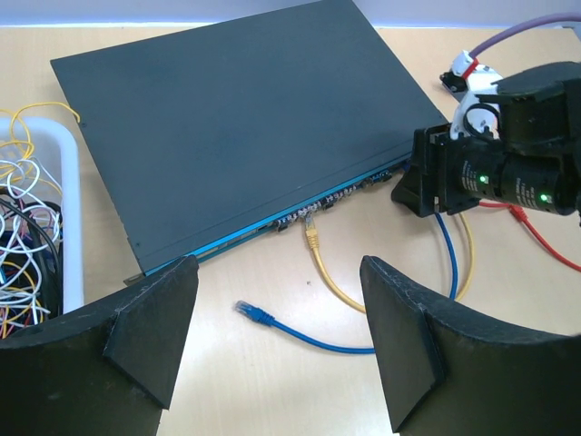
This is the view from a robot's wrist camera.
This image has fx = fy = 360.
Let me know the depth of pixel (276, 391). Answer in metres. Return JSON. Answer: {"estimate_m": 0.359}
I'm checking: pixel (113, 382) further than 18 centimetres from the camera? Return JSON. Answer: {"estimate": false}
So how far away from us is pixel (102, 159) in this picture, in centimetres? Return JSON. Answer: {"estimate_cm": 37.1}
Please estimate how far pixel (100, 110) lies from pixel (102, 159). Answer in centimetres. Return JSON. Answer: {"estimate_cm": 6.4}
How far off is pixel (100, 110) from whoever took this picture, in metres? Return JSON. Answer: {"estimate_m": 0.392}
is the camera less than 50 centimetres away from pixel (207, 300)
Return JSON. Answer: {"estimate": true}
